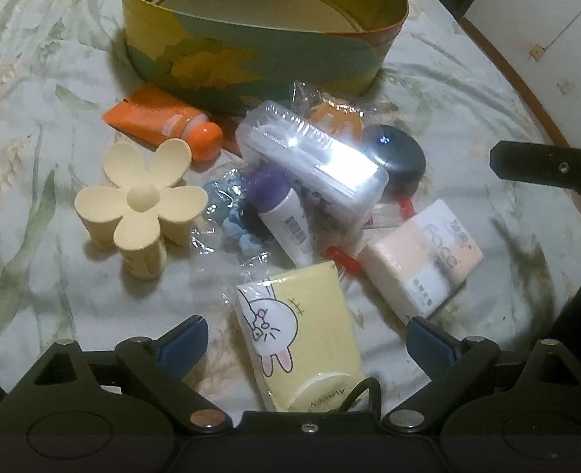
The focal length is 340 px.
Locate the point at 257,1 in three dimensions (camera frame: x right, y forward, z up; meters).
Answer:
(-0.045, 0.349, 0.292)

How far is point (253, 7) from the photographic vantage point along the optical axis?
0.341m

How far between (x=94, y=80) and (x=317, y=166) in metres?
0.220

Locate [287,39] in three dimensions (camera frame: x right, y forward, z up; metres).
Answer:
(-0.003, 0.199, 0.131)

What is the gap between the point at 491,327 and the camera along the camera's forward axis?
0.749 feet

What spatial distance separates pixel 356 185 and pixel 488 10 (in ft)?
8.545

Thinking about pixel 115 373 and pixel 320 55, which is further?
pixel 320 55

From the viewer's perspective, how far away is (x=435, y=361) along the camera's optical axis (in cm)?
10.9

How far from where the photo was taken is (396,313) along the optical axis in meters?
0.206

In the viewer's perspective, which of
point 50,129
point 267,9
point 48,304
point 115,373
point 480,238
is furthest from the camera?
point 267,9

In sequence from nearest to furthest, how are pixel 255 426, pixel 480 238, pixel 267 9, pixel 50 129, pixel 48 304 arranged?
pixel 255 426 → pixel 48 304 → pixel 50 129 → pixel 480 238 → pixel 267 9

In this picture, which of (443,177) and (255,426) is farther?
(443,177)

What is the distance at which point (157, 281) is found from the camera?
0.187 m

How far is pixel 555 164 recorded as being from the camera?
0.116m

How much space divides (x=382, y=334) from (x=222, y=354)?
10.0 centimetres

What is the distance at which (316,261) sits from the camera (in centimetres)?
21.2

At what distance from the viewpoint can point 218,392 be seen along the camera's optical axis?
16.9 centimetres

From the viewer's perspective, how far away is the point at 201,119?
0.736 ft

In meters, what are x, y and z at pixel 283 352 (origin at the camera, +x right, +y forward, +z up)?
(-0.004, 0.157, -0.055)

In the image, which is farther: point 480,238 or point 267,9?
point 267,9

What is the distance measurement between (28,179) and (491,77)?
56.0 centimetres

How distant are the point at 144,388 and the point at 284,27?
0.378 m

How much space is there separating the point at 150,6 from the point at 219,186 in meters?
0.143
